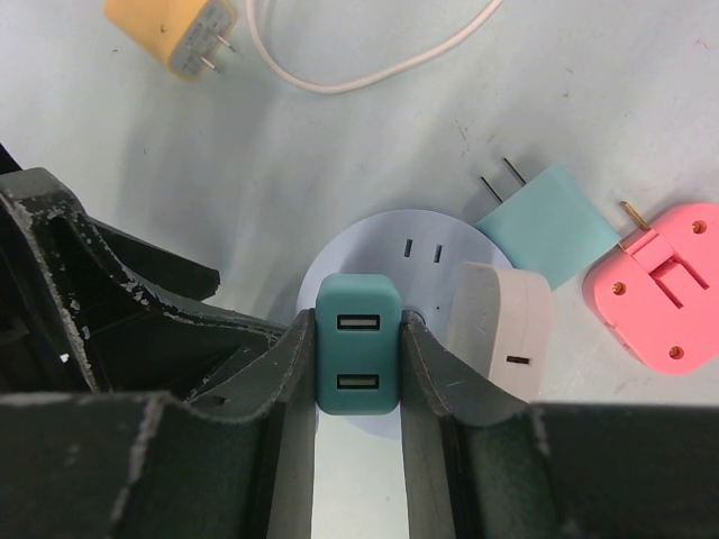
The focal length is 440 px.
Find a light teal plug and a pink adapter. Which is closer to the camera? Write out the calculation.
Light teal plug: at (357, 314), depth: about 13.0 cm
Pink adapter: at (653, 292), depth: about 18.3 cm
Depths: 13.0 < 18.3
Closer: light teal plug
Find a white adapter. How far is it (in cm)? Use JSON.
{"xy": [502, 308], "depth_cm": 12.7}
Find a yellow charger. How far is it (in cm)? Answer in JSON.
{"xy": [183, 33], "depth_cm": 19.8}
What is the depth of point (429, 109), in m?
0.208
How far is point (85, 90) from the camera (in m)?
0.236
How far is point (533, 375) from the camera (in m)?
0.127
